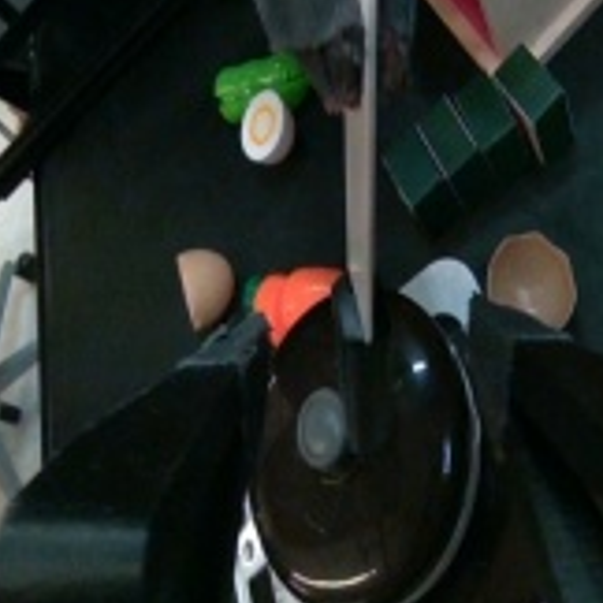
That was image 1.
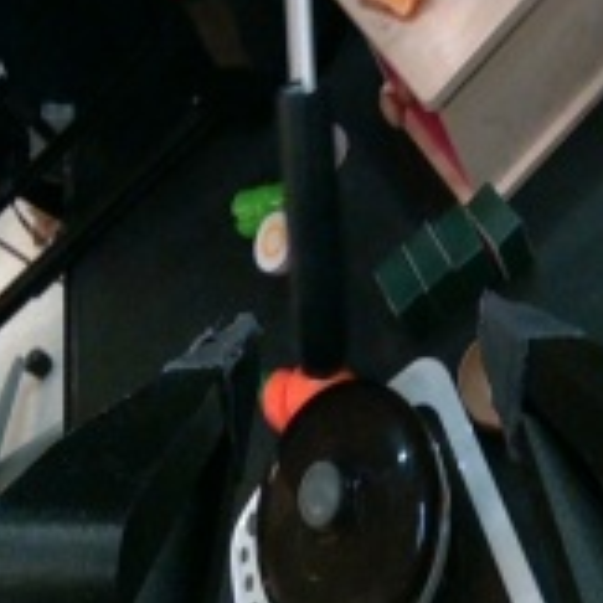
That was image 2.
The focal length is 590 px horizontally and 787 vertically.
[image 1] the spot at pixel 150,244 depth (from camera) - 495mm.
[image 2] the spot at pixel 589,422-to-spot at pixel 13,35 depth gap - 614mm.
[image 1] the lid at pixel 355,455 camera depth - 249mm.
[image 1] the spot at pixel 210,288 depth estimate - 409mm.
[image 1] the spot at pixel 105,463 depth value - 87mm.
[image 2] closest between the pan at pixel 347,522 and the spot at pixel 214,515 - The spot at pixel 214,515.
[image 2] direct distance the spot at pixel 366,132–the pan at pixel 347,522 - 304mm.
